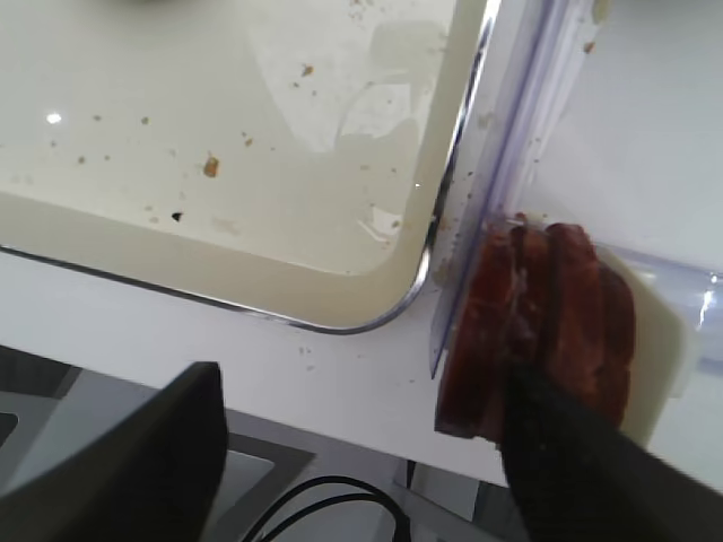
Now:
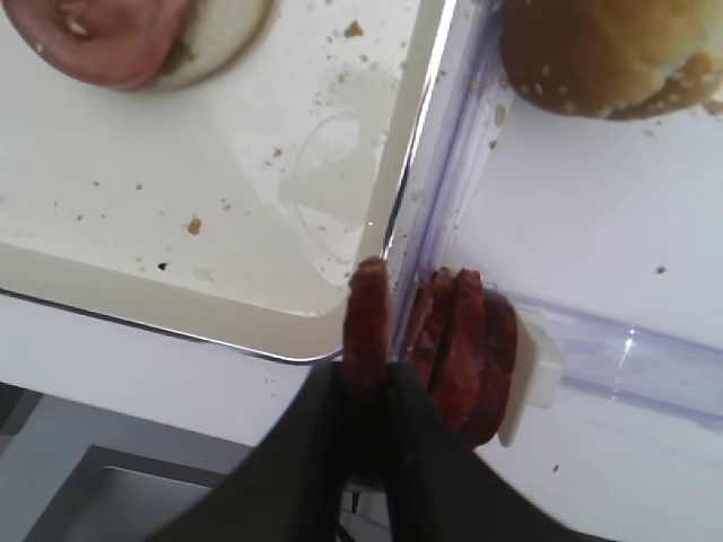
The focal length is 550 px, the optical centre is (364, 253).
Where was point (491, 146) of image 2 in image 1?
[587, 49]
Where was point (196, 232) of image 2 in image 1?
[213, 173]
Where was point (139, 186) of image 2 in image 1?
[144, 119]
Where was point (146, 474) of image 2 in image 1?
hidden
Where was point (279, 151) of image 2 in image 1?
[310, 69]
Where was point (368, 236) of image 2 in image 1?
[423, 175]
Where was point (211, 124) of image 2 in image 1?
[226, 36]
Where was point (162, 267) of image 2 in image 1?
[176, 217]
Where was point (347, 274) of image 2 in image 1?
[396, 224]
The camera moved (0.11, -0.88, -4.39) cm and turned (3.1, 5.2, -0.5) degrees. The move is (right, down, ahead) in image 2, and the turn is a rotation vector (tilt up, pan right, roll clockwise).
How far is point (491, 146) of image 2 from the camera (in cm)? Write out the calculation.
Match in image 1: (587, 49)
Lens distortion: small
With the camera's turn undone = (587, 49) rotated by (-3.1, -5.2, 0.5) degrees = (529, 90)
Parallax in y = 90 - 146 = -56 px
Pixels from centre = 90 - 253 = -163 px
Depth = (focal length × move down - pixels from centre × move ahead) / parallax = (550 × (-0.88) - (-163) × (-4.39)) / (-56) = (-484 - 715.57) / (-56) = -1199.57 / (-56) = 21.4 cm
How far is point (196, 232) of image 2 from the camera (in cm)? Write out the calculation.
Match in image 1: (213, 173)
Lens distortion: small
With the camera's turn undone = (213, 173) rotated by (-3.1, -5.2, 0.5) degrees = (160, 200)
Parallax in x = 160 - 196 = -36 px
Pixels from centre = 160 - 364 = -204 px
Depth = (focal length × move right - pixels from centre × move ahead) / parallax = (550 × 0.11 - (-204) × (-4.39)) / (-36) = (60.5 - 895.56) / (-36) = -835.06 / (-36) = 23.2 cm
